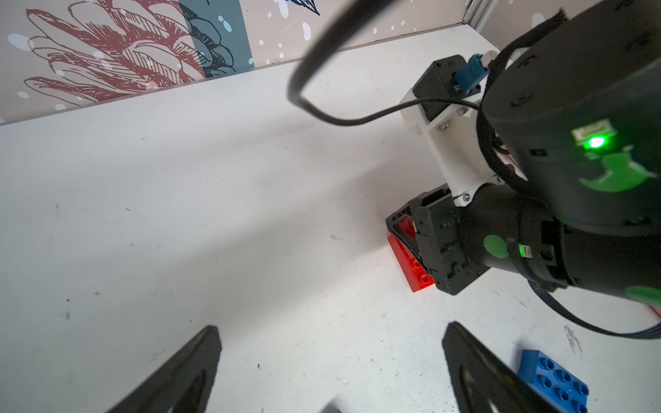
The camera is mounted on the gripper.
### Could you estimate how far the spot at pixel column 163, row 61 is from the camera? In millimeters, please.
approx. 368mm

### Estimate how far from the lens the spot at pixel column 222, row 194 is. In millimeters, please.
approx. 289mm

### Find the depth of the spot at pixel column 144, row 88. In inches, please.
approx. 14.9in

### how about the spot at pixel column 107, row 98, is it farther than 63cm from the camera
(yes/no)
no

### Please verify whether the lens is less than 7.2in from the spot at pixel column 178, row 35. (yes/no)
no

